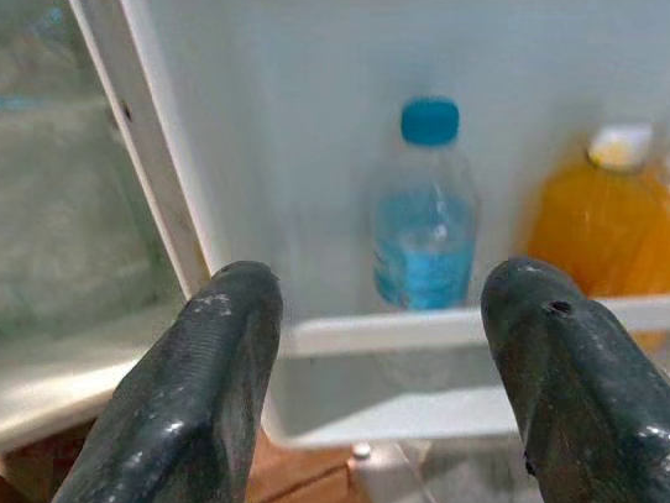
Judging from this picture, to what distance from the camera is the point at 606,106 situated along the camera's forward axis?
0.272 m

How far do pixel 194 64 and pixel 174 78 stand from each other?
11 mm

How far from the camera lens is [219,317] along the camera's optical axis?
0.239ft

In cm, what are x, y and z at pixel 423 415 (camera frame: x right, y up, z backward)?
(6.4, -11.9, -35.9)

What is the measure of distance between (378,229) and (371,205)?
0.049 feet

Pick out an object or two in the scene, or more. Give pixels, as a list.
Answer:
- water bottle (420, 210)

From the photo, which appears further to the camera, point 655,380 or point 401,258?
point 401,258

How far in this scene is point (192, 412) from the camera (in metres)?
0.058

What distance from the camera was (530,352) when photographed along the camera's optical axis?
0.079 m

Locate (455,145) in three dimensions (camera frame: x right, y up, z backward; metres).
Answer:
(0.065, 0.058, -0.272)

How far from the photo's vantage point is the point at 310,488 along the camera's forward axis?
51.9cm

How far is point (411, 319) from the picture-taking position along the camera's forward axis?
0.292 m

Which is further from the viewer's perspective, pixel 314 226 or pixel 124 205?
pixel 124 205

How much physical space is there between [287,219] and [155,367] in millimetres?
240

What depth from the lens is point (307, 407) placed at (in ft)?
1.156

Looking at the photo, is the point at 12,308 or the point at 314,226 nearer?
the point at 314,226

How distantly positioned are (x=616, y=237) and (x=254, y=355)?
28.0 centimetres

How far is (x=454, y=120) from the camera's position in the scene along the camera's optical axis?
254 mm
